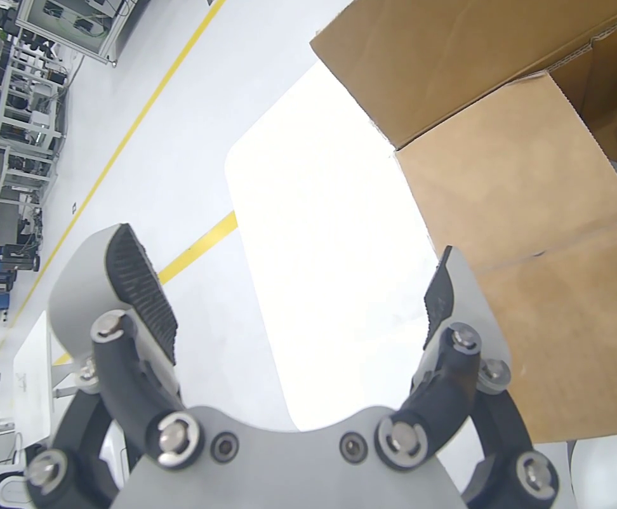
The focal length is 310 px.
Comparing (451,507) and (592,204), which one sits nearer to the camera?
(451,507)

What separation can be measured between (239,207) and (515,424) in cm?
60.7

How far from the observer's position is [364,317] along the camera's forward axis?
0.455 meters

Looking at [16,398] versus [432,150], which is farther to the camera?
[16,398]

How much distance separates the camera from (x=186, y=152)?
191.4cm

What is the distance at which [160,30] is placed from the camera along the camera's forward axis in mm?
2301

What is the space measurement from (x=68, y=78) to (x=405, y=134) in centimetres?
570.2

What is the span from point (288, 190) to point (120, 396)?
1.676 feet

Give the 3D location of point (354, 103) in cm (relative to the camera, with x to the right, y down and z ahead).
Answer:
(7.5, -24.5, 48.1)

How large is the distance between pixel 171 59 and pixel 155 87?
0.255 meters

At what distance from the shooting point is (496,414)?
0.261 feet

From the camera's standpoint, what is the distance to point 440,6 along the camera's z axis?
0.175 meters

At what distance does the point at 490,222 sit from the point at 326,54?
0.540 ft

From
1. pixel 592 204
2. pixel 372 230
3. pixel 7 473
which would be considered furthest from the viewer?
pixel 7 473

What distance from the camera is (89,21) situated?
2459 mm

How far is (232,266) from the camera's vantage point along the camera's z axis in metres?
1.567

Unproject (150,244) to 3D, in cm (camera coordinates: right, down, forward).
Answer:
(-113.1, -6.8, 210.6)

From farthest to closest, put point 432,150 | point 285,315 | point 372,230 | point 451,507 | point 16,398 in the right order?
point 16,398
point 285,315
point 372,230
point 432,150
point 451,507

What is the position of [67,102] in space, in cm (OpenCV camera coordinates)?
(-341.6, -214.3, 386.8)

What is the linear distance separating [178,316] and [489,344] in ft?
6.423

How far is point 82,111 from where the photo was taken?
3.356 metres

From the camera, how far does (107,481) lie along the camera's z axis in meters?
0.069
